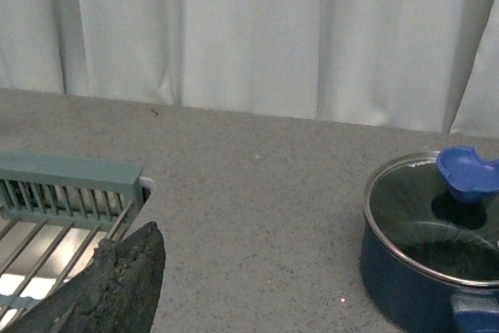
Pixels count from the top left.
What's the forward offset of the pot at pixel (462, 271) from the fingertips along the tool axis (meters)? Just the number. 0.191
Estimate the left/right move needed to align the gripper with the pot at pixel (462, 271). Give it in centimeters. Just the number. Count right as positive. 10.1
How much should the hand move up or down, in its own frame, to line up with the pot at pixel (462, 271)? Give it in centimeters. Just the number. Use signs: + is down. 19.2
